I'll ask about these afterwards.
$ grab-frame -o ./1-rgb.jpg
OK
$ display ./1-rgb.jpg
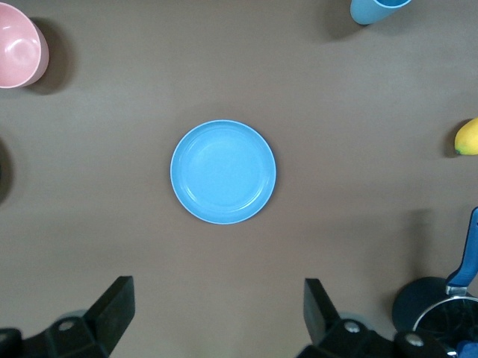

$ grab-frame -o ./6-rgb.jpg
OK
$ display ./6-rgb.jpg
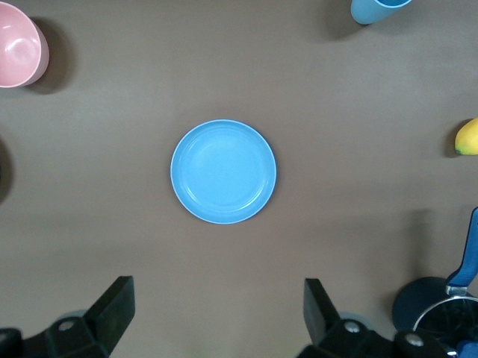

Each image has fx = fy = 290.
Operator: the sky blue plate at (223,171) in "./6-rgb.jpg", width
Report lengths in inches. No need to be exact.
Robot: My estimate is 8 inches.
